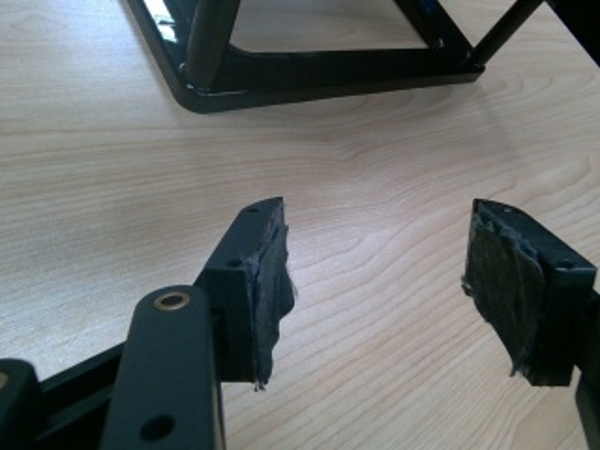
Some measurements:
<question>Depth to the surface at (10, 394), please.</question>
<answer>Roughly 5.4 cm.</answer>
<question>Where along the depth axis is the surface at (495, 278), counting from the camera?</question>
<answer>Roughly 8.8 cm.</answer>
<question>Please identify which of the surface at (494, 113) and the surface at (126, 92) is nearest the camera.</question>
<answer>The surface at (126, 92).</answer>
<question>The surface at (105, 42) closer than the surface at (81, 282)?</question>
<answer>No.</answer>
